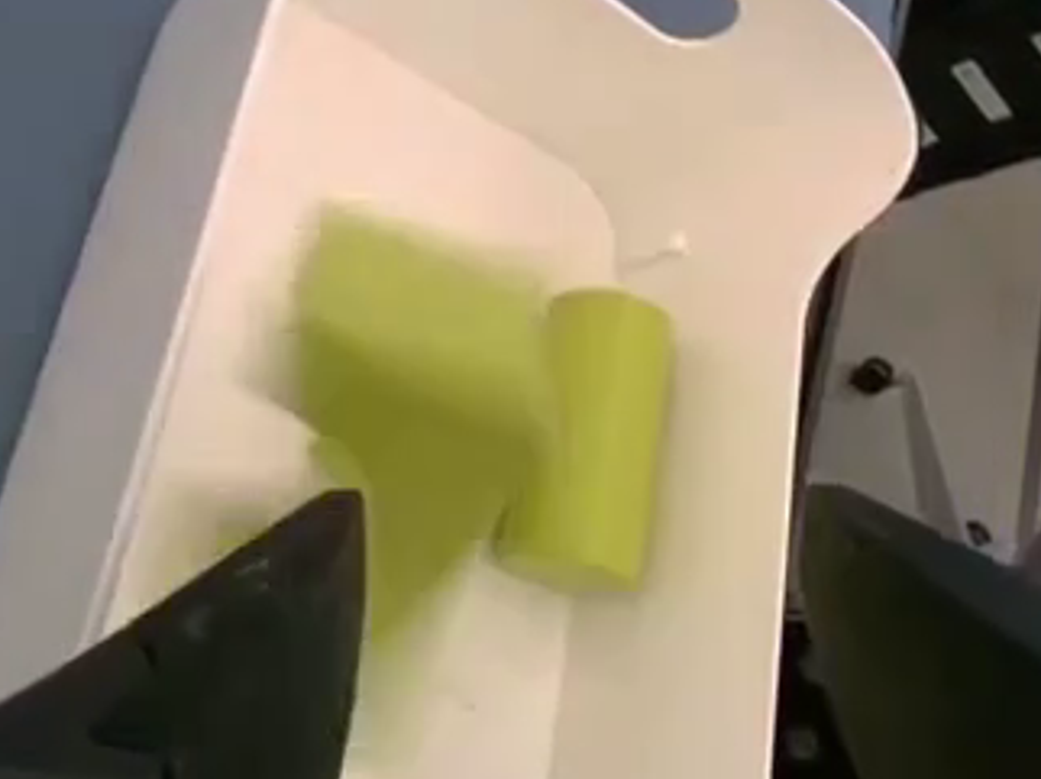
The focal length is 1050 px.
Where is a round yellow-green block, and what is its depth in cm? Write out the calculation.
Pixel: (590, 425)
Edge pixels: (564, 585), (629, 295)
Apparent size = sqrt((629 - 564)**2 + (585 - 295)**2) = 297 px
Actual size ~ 6.1 cm
Distance from the camera = focal length * actual size / apparent size = 1050 * 6.1 / 297 = 21.6 cm
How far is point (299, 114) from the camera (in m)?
0.209
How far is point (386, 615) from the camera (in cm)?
20.0
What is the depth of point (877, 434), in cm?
168.0
